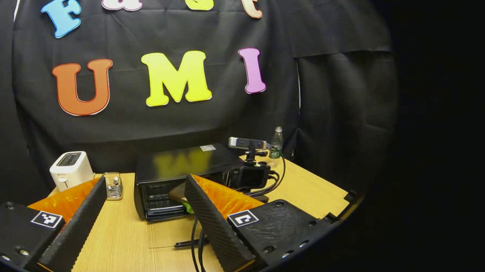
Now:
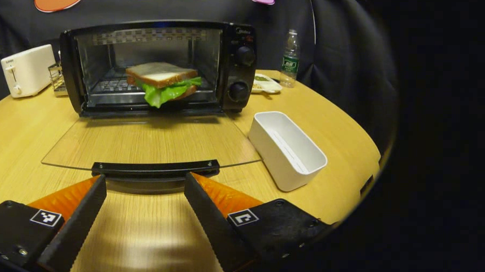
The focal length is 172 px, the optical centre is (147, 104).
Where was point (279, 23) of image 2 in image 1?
[269, 105]
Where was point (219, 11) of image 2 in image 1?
[220, 112]
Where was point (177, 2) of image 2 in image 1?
[187, 109]
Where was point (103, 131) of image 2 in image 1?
[162, 229]
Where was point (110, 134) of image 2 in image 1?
[168, 230]
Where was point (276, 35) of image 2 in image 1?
[266, 116]
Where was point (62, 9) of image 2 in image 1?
[88, 115]
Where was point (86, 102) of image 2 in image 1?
[147, 213]
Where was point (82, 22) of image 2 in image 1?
[108, 131]
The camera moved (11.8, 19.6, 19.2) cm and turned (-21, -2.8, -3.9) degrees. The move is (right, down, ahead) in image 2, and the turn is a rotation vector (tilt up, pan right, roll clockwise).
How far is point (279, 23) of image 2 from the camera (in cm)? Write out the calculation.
Match in image 1: (269, 105)
Lens distortion: too large to triangulate
Depth: about 53.5 cm
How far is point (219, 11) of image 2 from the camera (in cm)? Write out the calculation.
Match in image 1: (220, 112)
Lens distortion: too large to triangulate
Depth: about 53.6 cm
